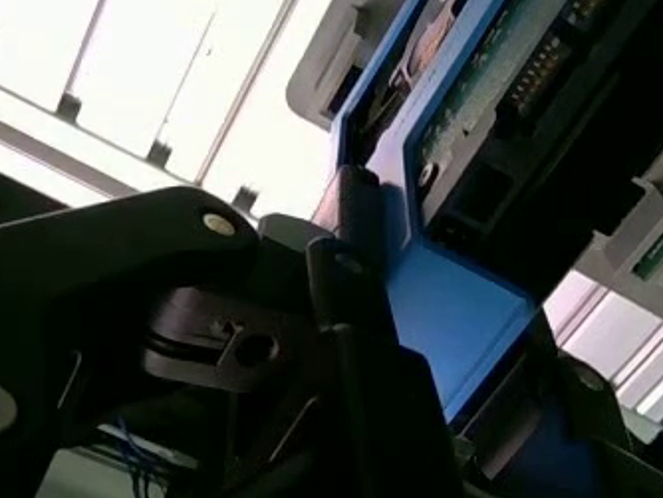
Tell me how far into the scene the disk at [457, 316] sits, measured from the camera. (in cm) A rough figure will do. It's 13cm away.
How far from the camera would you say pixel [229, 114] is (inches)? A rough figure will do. 13in, roughly.
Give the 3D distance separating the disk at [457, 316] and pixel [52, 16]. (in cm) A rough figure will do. That's roughly 24cm.
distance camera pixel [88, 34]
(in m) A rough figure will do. About 0.32m.
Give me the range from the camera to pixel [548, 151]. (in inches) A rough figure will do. 5in, roughly.
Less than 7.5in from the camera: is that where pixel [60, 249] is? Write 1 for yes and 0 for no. 1
